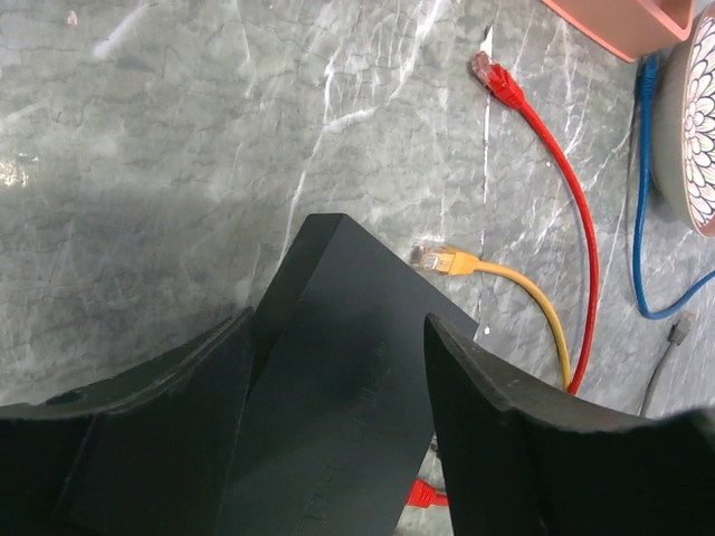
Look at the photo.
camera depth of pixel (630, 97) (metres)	0.360
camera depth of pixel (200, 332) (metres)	0.157
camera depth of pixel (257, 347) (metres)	0.154
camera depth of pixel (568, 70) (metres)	0.296
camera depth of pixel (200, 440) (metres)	0.099
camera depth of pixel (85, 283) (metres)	0.134
